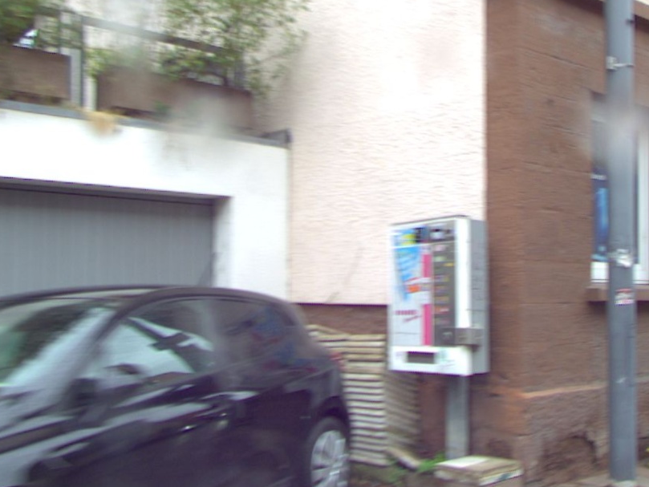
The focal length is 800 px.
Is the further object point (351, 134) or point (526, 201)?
point (351, 134)

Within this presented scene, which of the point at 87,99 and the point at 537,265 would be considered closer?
the point at 537,265

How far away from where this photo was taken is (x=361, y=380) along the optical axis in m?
6.06

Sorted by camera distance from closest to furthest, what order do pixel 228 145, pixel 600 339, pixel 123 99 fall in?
1. pixel 600 339
2. pixel 123 99
3. pixel 228 145

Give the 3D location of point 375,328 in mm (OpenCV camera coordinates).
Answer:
(424, 681, 6600)

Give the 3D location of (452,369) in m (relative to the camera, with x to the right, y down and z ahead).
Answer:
(0.85, 0.81, 5.32)

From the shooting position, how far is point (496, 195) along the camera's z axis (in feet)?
18.6

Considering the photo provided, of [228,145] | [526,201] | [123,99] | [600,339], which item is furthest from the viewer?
[228,145]

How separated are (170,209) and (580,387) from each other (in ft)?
11.9

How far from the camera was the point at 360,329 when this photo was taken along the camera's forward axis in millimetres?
6727

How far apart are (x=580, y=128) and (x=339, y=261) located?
223 cm

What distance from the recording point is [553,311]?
5.68m

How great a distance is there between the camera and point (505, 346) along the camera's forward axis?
5.57 metres

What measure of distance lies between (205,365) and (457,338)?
6.36 feet

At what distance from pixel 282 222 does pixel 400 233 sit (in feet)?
6.32

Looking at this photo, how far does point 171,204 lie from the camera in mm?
6950

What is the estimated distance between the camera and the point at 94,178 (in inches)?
245

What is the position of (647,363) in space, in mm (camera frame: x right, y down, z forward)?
(2593, 932, 6451)

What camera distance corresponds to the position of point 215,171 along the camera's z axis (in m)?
6.97

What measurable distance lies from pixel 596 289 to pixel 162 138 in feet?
11.9

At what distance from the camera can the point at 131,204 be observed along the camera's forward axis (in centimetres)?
671

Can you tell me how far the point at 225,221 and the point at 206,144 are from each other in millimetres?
687

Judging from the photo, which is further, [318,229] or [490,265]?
[318,229]
